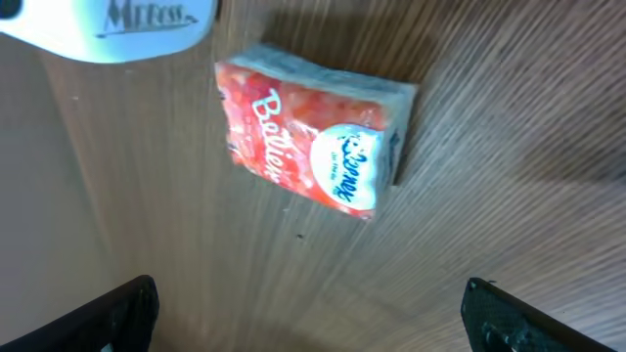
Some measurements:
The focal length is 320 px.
- Would pulling the scanner at (108,23) toward the packet at (313,132) mean dragging it to the left in the image?
[a] yes
[b] no
- b
- Rotate this image 180 degrees: would the packet at (313,132) then appear higher than the scanner at (108,23)?
[a] no
[b] yes
- b
- Which side edge of the image, right or left, would the scanner at (108,23) reach if pushed sideways along the longest route out?
[a] left
[b] right
- b
- With y measured downward from the top of the image, whose center has the lower y number, the scanner at (108,23) or the packet at (313,132)?
[a] the packet
[b] the scanner
- b
